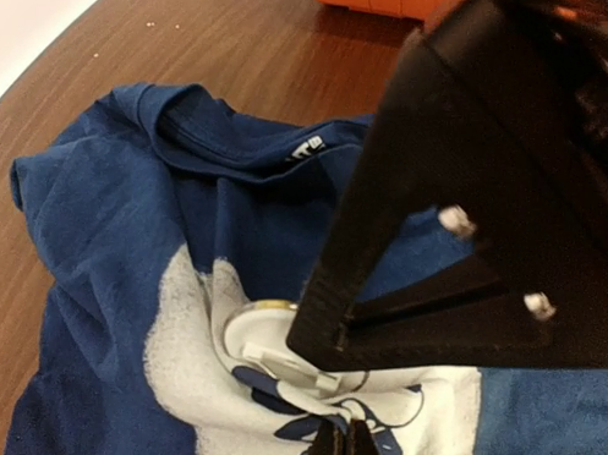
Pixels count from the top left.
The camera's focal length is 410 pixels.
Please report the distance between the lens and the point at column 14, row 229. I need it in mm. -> 240 mm
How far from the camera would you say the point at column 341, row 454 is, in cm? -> 7.9 cm
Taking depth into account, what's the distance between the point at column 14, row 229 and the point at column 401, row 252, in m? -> 0.253 m
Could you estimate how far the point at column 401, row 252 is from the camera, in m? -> 0.193 m
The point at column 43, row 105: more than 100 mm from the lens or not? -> Yes
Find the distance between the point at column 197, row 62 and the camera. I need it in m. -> 0.299 m
